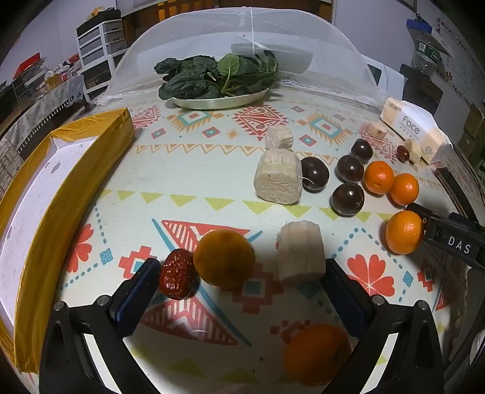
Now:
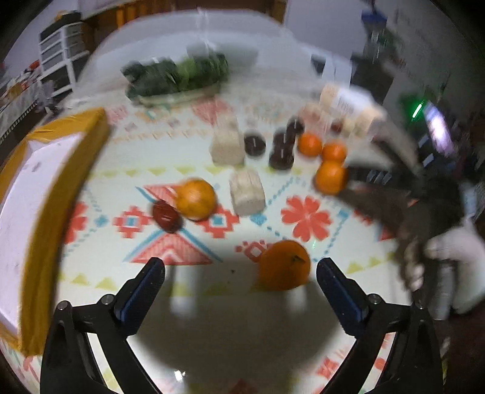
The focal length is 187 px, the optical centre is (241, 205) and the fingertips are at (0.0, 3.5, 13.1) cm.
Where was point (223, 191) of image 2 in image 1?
[267, 243]
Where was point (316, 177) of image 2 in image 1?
[387, 230]
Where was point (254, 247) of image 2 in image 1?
[295, 329]
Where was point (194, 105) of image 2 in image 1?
[238, 113]
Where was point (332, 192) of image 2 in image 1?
[403, 252]
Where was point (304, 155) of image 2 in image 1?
[371, 191]
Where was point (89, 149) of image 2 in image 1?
[106, 156]
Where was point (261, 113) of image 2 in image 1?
[319, 128]
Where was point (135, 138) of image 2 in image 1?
[162, 149]
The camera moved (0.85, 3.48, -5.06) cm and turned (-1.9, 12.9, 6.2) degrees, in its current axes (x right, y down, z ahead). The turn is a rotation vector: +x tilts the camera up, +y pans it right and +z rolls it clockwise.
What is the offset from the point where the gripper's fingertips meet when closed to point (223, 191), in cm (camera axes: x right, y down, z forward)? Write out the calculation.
Match in image 1: (267, 243)
Lens distortion: small
Corrected for the turn = (267, 243) rotated by (1.9, -12.9, -6.2) degrees = (228, 236)
Shift in y = 236 − 191 = 45 px
Pixels from centre = 236 − 205 = 31 px
Depth = (focal length × move down − pixels from centre × move ahead) / shift = (187 × 3.48 − 31 × (-5.06)) / 45 = (650.76 − (-156.86)) / 45 = 807.62 / 45 = 17.9 cm
Right of the camera = (x − centre x) × depth / focal length = (223 − 241) × 17.9 / 187 = -1.7 cm
Down from the camera = (y − centre y) × depth / focal length = (191 − 205) × 17.9 / 187 = -1.3 cm
From the fingertips = (right, down, depth) − fingertips = (-1.7, -1.3, 17.9) − (0.0, 3.5, 13.1) = (-1.7, -4.8, 4.8) cm
Between the fingers? no
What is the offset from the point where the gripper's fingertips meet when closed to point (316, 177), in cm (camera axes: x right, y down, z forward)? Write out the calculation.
Match in image 1: (387, 230)
Lens distortion: too large to triangulate
Depth ≈ 18.3 cm
Right of the camera ≈ 7.9 cm
Down from the camera ≈ -3.0 cm
From the fingertips = (right, down, depth) − fingertips = (7.9, -3.0, 18.3) − (0.0, 3.5, 13.1) = (7.9, -6.5, 5.2) cm
Between the fingers? no
